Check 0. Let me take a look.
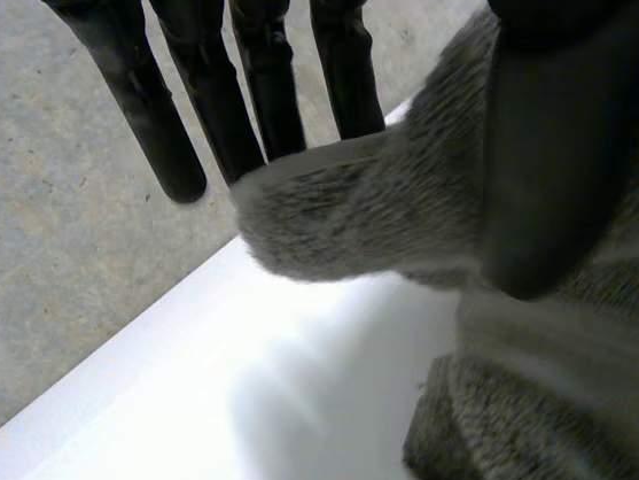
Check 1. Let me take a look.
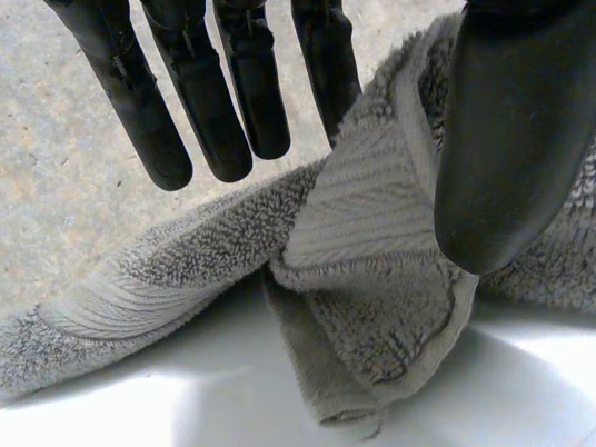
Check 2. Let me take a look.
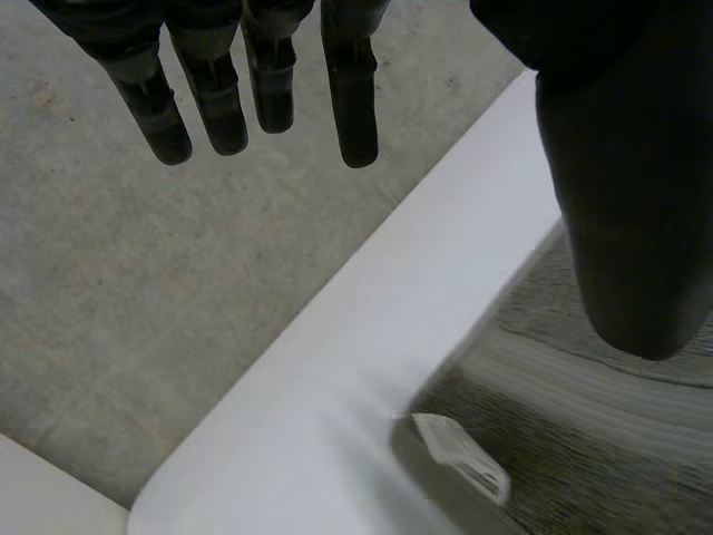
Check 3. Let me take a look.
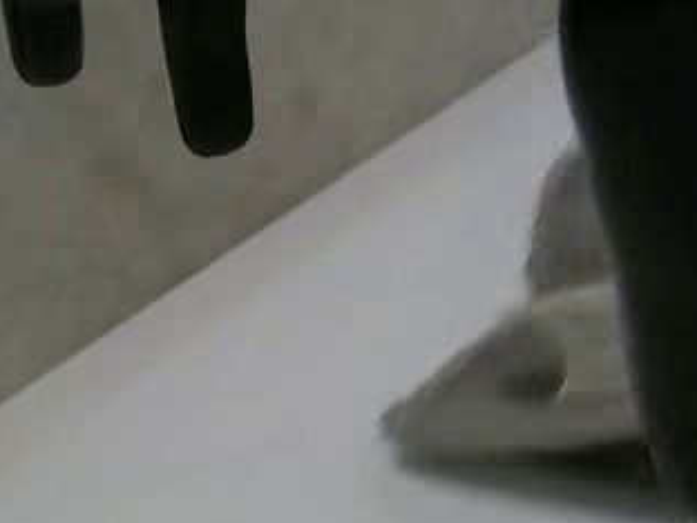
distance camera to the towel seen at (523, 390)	257 millimetres
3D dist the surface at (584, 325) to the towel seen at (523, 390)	25 millimetres
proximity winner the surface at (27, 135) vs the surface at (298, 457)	The surface at (298, 457)
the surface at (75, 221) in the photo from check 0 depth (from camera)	487 millimetres
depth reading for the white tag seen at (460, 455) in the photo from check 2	244 millimetres
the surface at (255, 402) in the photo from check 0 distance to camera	251 millimetres
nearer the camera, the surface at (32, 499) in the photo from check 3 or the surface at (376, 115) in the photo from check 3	The surface at (32, 499) in the photo from check 3
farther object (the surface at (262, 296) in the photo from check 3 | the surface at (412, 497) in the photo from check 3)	The surface at (262, 296) in the photo from check 3
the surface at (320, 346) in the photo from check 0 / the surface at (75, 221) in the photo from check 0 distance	357 millimetres
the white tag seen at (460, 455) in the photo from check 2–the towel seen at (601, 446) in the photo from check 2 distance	76 millimetres
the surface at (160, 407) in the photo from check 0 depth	309 millimetres
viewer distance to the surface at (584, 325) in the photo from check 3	249 millimetres
